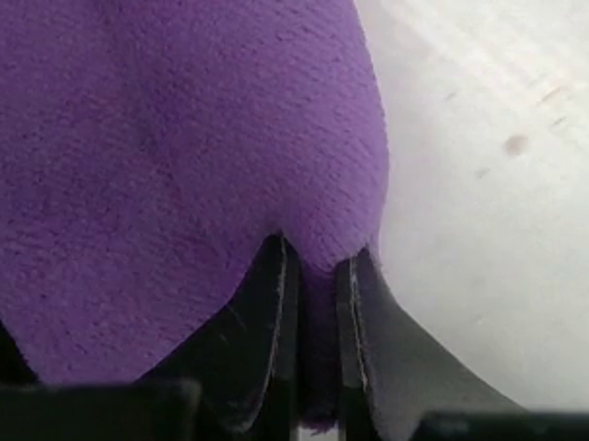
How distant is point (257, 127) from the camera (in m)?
0.13

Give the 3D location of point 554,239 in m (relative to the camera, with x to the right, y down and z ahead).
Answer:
(0.059, 0.004, 0.172)

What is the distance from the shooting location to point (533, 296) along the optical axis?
0.571ft

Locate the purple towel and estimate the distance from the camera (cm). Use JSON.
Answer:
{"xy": [117, 22], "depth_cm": 13.2}

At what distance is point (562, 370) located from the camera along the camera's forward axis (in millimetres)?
177

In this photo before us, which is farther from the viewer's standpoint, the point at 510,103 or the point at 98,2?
the point at 510,103

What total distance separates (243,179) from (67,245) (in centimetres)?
3.8

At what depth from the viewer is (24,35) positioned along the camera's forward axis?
13.5 centimetres

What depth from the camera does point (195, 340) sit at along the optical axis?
0.313ft

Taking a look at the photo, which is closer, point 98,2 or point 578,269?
point 98,2

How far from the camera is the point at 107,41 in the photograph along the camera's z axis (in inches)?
5.30

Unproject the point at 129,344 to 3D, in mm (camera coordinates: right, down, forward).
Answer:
(-31, 23, 148)

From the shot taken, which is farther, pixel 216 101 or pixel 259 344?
pixel 216 101

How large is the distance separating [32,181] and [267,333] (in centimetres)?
6.7

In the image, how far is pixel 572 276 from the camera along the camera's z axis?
0.17m

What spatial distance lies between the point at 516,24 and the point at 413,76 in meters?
0.03

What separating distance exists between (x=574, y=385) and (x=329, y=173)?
0.09 metres

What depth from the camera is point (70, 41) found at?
5.31 inches
